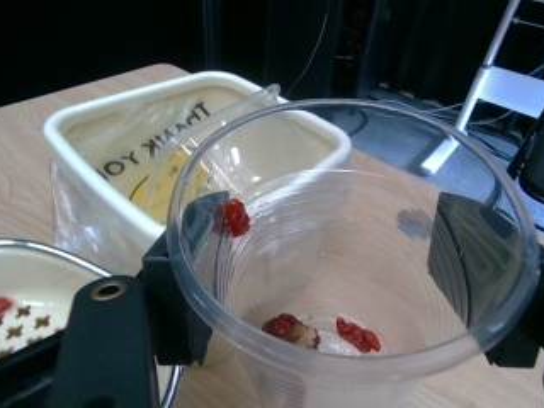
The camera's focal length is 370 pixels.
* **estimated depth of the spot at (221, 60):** 1.651 meters
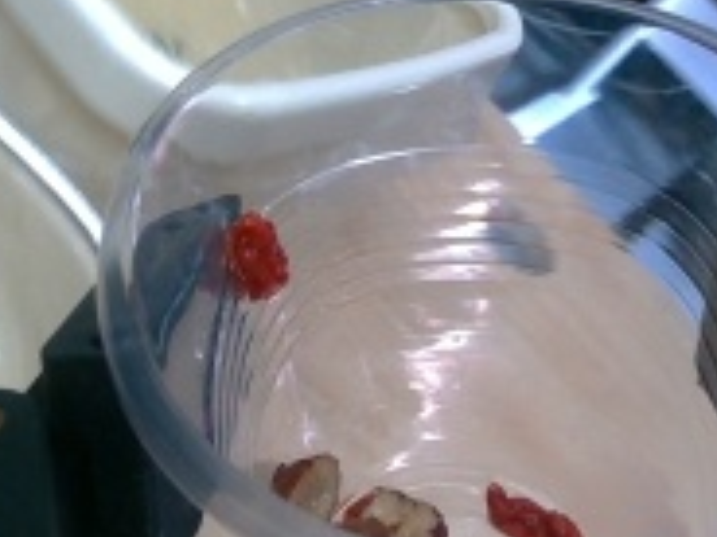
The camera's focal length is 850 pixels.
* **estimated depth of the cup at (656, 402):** 0.139 meters
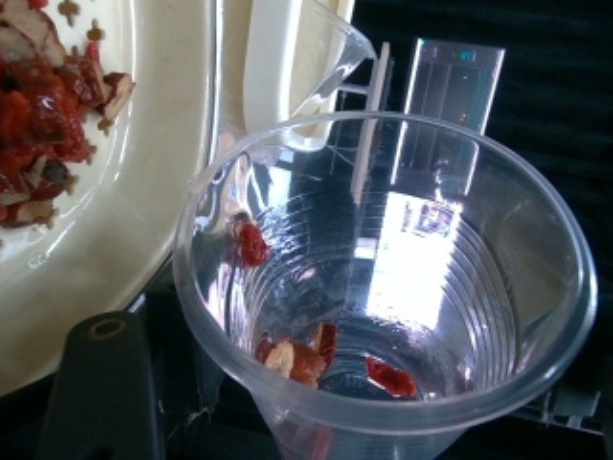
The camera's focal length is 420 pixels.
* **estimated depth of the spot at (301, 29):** 0.288 meters
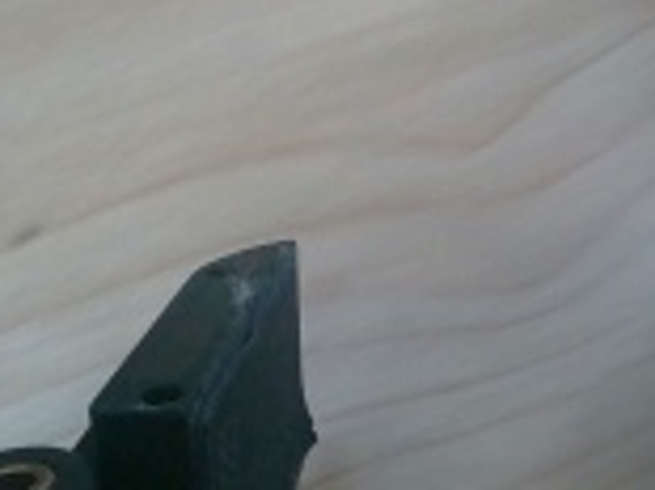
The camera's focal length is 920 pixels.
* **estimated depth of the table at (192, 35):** 0.155 meters
